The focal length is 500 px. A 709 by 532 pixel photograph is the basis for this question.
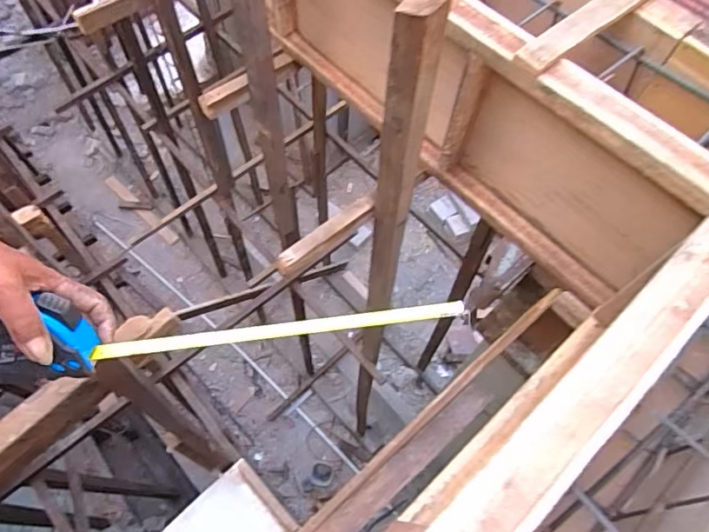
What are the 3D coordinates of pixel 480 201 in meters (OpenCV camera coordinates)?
(0.282, -0.144, 1.122)

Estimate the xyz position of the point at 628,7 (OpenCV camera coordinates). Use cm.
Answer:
(45.9, -43.3, 84.6)

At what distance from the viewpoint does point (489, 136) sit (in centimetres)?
105.3

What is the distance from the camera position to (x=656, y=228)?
2.783 ft

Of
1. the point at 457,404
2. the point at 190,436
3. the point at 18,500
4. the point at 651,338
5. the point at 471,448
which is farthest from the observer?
the point at 18,500

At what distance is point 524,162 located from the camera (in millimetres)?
1031

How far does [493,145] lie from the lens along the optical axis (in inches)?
41.97

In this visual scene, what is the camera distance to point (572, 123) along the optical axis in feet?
2.666

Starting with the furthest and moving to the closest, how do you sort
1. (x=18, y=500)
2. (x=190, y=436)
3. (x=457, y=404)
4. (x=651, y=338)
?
1. (x=18, y=500)
2. (x=190, y=436)
3. (x=457, y=404)
4. (x=651, y=338)

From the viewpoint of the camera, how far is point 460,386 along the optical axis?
3.379ft

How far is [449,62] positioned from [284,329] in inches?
26.71

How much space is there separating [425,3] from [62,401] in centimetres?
94.4

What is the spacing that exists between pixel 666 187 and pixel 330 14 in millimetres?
870

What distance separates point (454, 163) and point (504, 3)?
33.8 centimetres

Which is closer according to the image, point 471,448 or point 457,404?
point 471,448

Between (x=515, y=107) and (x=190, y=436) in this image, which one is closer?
(x=515, y=107)

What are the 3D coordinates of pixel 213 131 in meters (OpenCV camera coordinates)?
(-0.593, -0.564, 2.099)

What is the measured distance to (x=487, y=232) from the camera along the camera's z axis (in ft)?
7.091

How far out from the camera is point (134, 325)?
1.038 m

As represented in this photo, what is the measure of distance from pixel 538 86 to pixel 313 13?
70.5 cm

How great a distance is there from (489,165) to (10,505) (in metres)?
2.499

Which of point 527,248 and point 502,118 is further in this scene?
point 527,248

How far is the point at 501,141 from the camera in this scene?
103.8 centimetres
